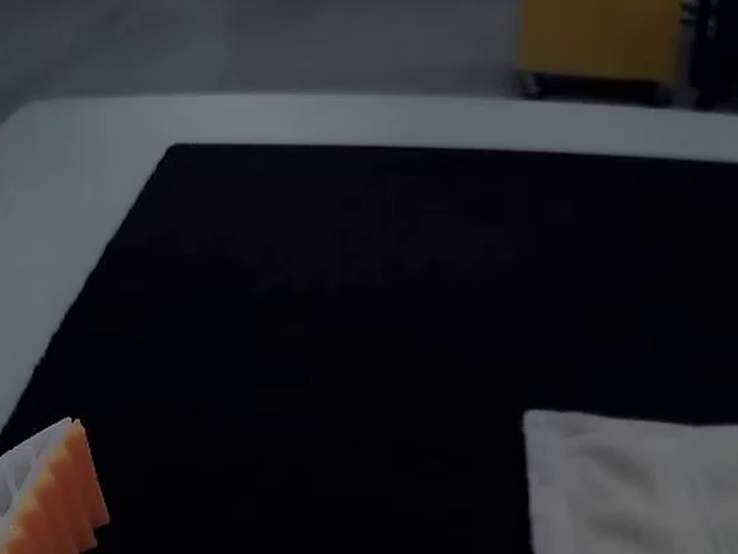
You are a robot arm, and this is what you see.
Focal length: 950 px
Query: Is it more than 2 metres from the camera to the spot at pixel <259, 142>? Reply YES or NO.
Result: NO
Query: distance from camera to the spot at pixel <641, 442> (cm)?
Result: 46.6
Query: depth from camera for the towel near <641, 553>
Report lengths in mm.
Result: 389
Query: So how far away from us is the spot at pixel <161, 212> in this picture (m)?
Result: 0.739
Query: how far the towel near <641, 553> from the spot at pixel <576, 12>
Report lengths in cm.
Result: 350.2
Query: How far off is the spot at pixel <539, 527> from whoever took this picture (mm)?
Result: 408
